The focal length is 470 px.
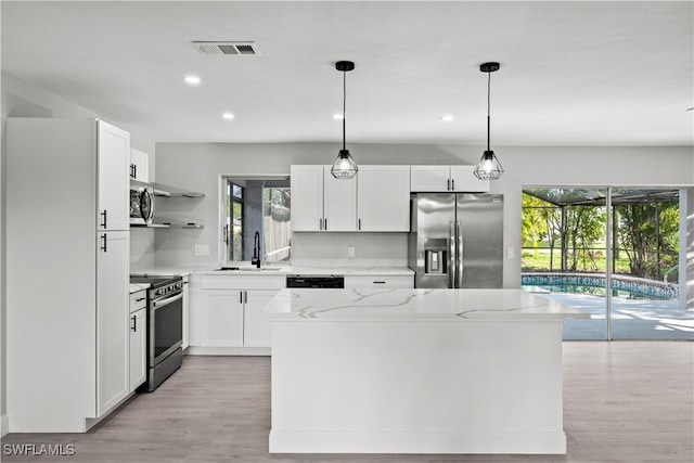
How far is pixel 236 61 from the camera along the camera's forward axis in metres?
2.84

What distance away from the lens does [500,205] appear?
16.0 feet

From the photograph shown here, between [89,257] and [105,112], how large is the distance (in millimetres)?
1637

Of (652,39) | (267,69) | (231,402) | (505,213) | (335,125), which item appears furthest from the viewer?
(505,213)

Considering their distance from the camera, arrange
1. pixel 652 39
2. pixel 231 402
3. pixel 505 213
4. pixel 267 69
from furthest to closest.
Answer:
1. pixel 505 213
2. pixel 231 402
3. pixel 267 69
4. pixel 652 39

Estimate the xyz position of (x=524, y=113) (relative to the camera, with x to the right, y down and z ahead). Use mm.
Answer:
(1512, -1008, 4043)

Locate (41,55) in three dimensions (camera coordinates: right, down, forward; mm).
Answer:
(-1771, -1019, 2750)

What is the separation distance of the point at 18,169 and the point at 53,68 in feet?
2.20

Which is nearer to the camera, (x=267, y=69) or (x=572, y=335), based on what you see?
(x=267, y=69)

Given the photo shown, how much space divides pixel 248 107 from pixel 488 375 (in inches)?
108

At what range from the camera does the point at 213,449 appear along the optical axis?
2.82 meters

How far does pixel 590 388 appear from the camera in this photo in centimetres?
389

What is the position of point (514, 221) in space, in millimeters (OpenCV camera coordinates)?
(1974, -115, 5586)

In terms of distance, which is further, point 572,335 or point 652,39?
point 572,335

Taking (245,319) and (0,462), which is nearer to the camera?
(0,462)

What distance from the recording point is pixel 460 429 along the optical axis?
9.05 feet

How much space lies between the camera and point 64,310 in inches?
118

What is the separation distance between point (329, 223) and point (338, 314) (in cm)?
259

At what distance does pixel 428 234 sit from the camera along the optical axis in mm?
4883

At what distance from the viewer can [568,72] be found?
3029 millimetres

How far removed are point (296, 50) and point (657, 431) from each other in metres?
3.30

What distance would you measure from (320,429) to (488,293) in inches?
57.2

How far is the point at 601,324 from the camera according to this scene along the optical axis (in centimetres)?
575
